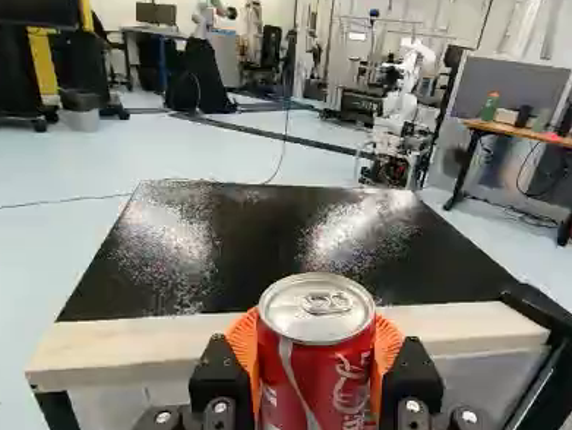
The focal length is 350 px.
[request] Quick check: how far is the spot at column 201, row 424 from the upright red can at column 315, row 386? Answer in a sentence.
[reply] The direct distance between the spot at column 201, row 424 and the upright red can at column 315, row 386 works out to 50 mm.
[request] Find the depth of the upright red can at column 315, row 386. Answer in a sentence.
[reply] The depth at the upright red can at column 315, row 386 is 145 mm.
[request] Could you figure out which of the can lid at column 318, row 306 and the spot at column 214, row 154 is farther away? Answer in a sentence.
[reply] In this photo, of the can lid at column 318, row 306 and the spot at column 214, row 154, the more distant one is the spot at column 214, row 154.
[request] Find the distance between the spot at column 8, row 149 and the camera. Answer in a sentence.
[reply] The camera is separated from the spot at column 8, row 149 by 3309 mm.
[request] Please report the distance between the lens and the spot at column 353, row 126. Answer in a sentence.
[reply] The camera sees the spot at column 353, row 126 at a depth of 6299 mm.
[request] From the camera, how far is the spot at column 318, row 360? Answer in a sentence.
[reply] Seen from the camera, the spot at column 318, row 360 lies at a depth of 139 mm.
